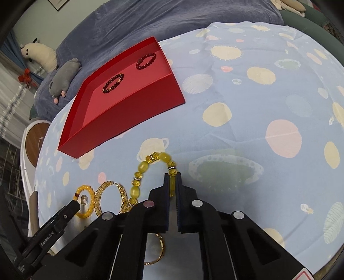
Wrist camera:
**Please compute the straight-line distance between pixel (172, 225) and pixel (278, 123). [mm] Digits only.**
155

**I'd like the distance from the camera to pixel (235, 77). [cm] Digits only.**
16.1

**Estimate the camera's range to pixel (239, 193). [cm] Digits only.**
10.4

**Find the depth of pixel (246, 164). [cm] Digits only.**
11.2

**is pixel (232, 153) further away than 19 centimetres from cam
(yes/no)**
no

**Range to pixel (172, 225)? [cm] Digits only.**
11.4

